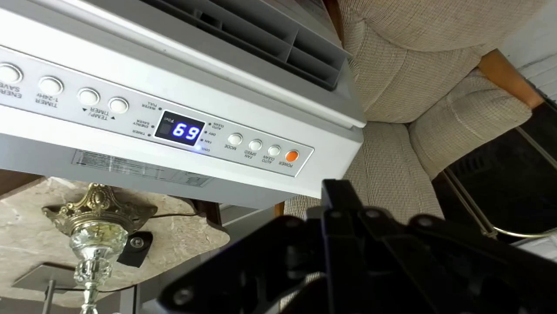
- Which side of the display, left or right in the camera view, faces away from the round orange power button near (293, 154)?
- left
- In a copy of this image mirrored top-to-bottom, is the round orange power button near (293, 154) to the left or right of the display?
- right
